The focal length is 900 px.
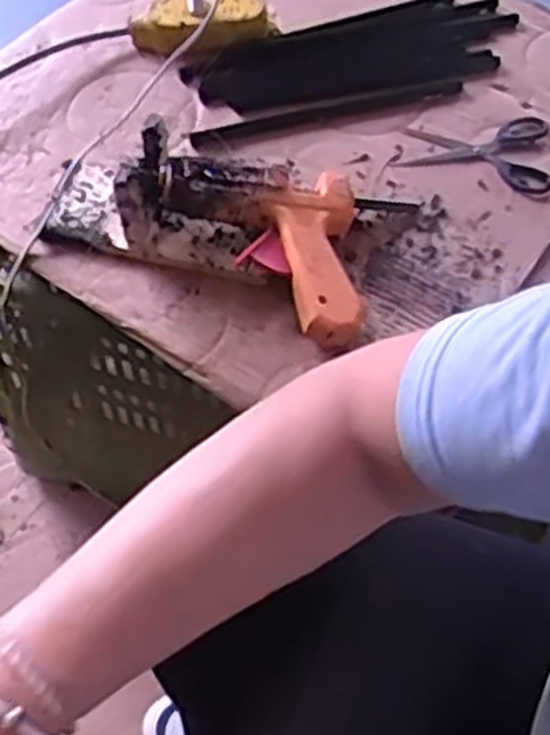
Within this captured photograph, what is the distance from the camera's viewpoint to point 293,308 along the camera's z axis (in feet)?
2.30

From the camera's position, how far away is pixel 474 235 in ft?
2.48

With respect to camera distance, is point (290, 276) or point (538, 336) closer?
point (538, 336)

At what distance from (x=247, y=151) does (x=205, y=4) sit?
7.27 inches

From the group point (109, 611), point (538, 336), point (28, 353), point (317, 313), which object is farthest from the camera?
point (28, 353)

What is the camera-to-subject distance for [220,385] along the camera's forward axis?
678 millimetres

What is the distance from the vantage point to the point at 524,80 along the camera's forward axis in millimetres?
856

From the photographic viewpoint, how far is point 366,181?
78.9cm

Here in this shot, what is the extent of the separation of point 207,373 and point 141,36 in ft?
1.25

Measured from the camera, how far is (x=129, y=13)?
90.5cm

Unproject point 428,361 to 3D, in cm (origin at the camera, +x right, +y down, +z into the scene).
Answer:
(6.2, -0.3, 36.0)

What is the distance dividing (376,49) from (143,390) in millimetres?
396

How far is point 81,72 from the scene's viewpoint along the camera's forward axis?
0.86m

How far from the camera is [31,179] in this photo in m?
0.79

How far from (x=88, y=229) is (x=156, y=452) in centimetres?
26.2

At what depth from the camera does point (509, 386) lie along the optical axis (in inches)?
12.68

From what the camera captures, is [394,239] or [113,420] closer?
[394,239]

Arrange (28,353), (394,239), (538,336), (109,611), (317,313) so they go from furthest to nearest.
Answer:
(28,353)
(394,239)
(317,313)
(109,611)
(538,336)

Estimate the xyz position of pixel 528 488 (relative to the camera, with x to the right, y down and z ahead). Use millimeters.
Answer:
(95, 45, 335)

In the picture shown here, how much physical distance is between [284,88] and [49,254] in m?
0.27

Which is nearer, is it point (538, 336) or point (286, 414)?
point (538, 336)

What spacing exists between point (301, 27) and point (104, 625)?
0.69 m

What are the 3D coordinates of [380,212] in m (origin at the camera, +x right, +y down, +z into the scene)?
(0.090, -0.132, 0.758)
